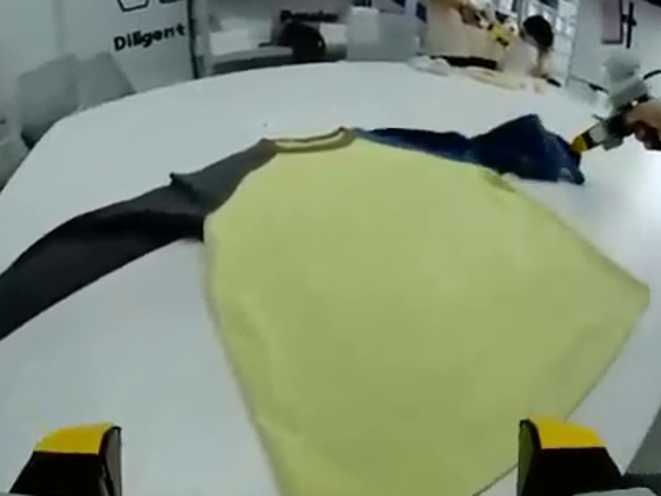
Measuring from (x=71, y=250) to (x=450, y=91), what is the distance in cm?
90.8

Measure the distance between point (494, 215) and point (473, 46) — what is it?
4.461 feet

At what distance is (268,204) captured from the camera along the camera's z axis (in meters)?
0.324

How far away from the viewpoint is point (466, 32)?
1223 mm

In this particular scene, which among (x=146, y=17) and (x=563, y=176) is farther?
(x=146, y=17)

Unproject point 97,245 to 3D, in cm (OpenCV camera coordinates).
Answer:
(-21.9, -0.6, 27.6)

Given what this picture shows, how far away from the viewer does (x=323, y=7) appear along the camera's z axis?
2421 millimetres

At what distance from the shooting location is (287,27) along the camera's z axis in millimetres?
2056

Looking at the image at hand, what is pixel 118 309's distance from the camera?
0.725 ft

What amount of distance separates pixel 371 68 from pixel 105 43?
201.6cm

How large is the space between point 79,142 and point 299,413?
689mm

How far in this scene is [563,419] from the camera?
158 millimetres

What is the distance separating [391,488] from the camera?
13.6cm

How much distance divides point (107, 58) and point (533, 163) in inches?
85.29

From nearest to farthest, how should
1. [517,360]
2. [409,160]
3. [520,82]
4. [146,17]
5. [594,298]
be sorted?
[517,360] < [594,298] < [409,160] < [520,82] < [146,17]

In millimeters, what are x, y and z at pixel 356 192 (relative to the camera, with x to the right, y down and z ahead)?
(26, -55, 347)

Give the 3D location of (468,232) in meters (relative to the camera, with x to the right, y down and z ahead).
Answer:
(0.126, -0.016, 0.302)

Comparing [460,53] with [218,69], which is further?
[218,69]

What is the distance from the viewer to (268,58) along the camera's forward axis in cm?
196.3

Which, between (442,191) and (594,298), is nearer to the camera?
(594,298)

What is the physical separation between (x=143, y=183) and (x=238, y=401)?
317 mm

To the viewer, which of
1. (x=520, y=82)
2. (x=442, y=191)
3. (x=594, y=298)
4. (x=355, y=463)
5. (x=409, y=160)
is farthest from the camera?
(x=520, y=82)

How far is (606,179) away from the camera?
0.463 meters
